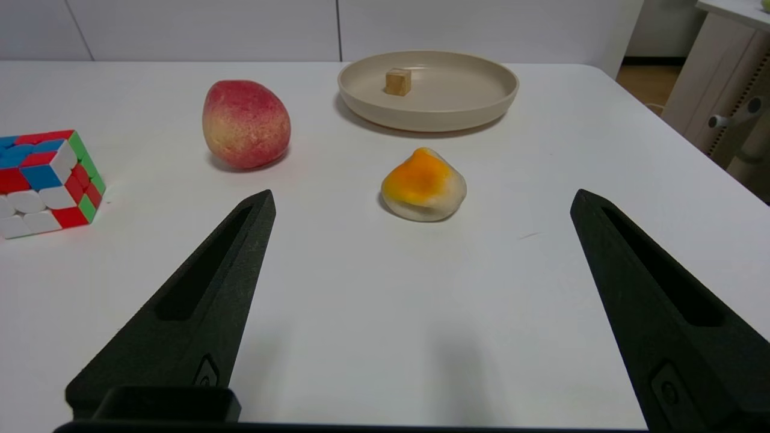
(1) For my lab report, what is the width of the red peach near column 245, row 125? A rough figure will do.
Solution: 72mm
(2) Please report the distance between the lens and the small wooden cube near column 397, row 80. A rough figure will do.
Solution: 478mm
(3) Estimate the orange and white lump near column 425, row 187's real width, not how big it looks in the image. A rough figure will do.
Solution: 53mm
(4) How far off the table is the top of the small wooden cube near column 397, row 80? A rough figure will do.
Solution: 30mm
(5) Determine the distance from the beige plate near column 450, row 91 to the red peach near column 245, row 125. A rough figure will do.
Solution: 284mm
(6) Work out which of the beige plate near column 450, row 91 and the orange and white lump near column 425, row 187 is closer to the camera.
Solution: the orange and white lump
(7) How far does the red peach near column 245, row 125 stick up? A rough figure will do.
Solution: 69mm
